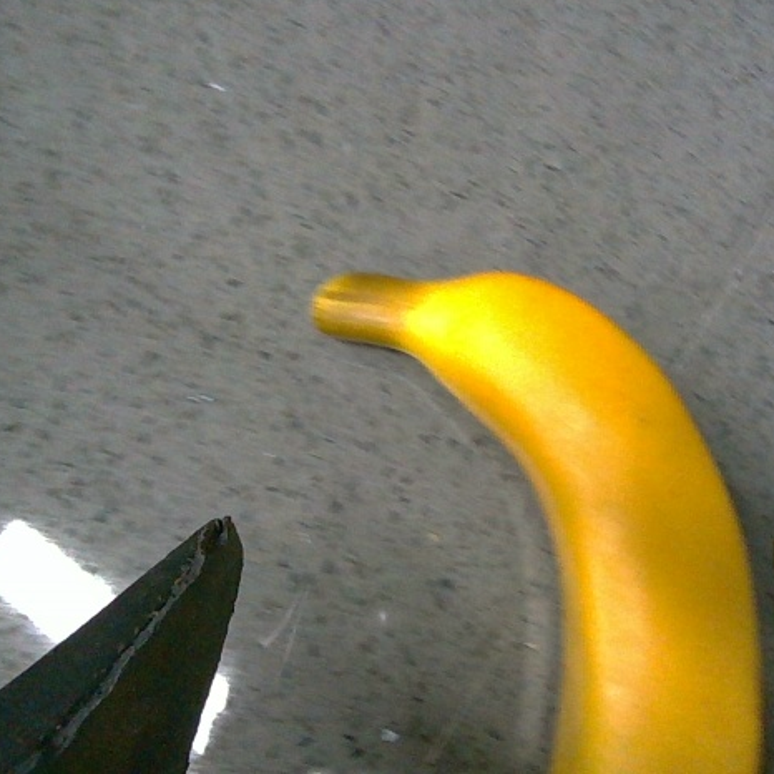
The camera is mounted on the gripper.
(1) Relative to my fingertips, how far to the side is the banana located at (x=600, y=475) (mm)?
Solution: Right 24 mm.
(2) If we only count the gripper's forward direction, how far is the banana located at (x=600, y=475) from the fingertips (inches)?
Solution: About 1.1 in.
